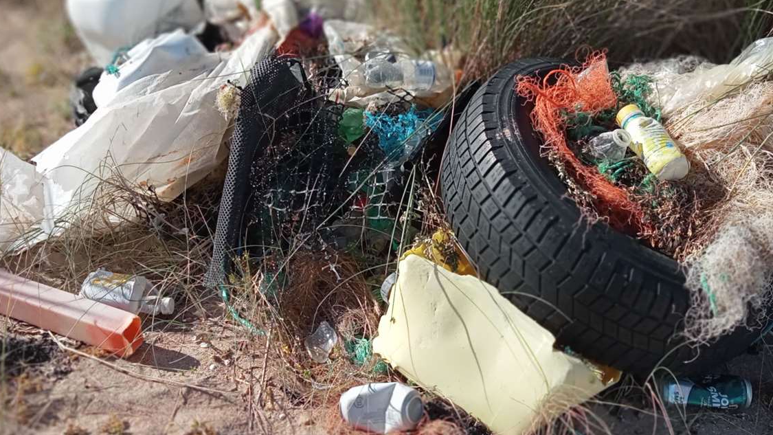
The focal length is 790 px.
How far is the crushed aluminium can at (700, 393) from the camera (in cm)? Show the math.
Endpoints: (661, 393), (752, 393)
Actual size: about 25.5 cm
Apparent size = 752 - 661 = 91 px
Distance = focal length * actual size / apparent size = 790 * 25.5 / 91 = 221.4 cm
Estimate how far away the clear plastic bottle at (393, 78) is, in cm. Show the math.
Endpoints: (347, 76), (451, 75)
Actual size: about 35.8 cm
Apparent size = sqrt((451 - 347)^2 + (76 - 75)^2) = 104 px
Distance = focal length * actual size / apparent size = 790 * 35.8 / 104 = 271.9 cm
